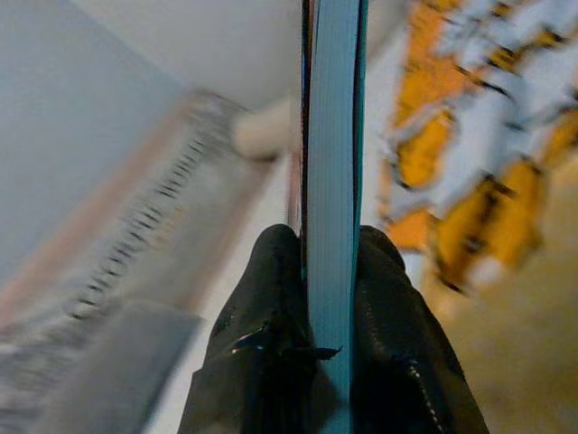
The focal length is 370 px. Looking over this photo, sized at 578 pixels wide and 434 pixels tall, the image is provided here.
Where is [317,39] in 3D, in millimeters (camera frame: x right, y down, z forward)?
(6, -32, 68)

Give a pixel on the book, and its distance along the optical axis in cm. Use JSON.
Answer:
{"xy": [331, 155], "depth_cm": 6.7}

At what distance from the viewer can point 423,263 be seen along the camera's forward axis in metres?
0.286

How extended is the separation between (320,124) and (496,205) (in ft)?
0.781

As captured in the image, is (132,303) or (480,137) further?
(132,303)

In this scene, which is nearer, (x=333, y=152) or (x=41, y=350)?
(x=333, y=152)

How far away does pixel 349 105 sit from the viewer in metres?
0.068

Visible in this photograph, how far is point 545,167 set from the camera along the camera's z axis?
0.782ft

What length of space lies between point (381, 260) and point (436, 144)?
34.2 centimetres

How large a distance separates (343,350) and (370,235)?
1.09 inches

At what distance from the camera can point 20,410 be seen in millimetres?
850

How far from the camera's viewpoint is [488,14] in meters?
0.456

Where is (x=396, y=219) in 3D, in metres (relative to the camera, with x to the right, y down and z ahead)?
(0.112, 0.008, 0.373)

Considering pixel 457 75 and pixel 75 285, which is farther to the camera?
pixel 75 285

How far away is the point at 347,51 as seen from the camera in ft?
0.223

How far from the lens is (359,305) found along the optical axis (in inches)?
2.61

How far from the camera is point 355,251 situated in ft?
0.221

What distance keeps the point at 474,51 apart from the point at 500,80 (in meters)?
0.115
